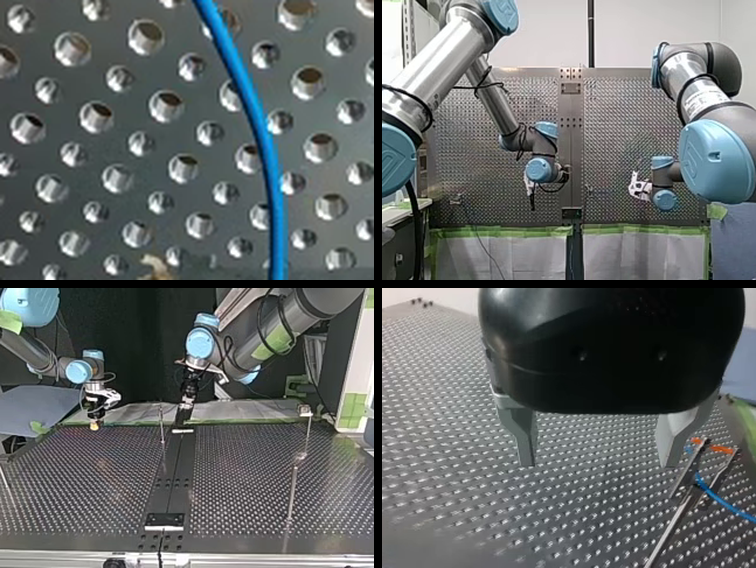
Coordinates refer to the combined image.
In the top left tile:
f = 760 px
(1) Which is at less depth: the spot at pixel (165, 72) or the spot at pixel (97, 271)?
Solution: the spot at pixel (165, 72)
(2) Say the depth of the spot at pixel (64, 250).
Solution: approximately 24.2cm
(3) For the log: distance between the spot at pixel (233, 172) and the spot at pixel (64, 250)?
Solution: approximately 6.1cm
